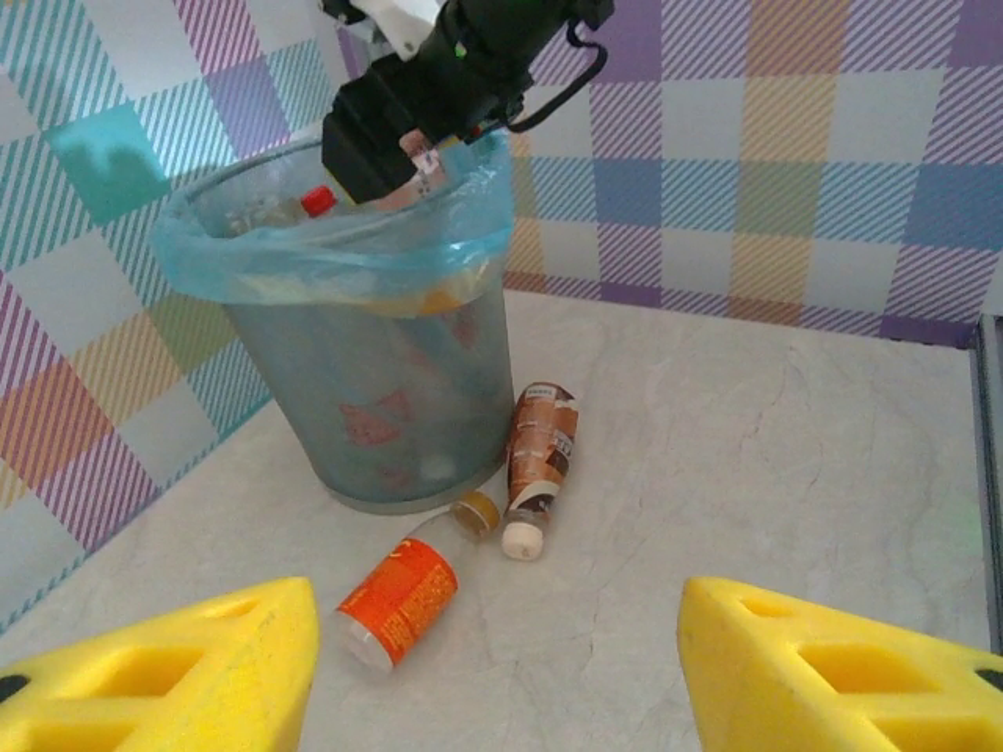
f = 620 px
Q1. Hit the red cap @ (318, 202) from its left side, as seen in the image: would it move toward the picture's middle?
A1. yes

Q2. If a person has spotted the red cap @ (318, 202), is looking rightward in the picture the right advice for finding the bottle @ (544, 423)?
A2. yes

Q3. If pixel rows were numbered from the bottom of the photo upward, which of the red cap @ (318, 202) or the bottle @ (544, 423) would sit on a higher-numbered row?
A3. the red cap

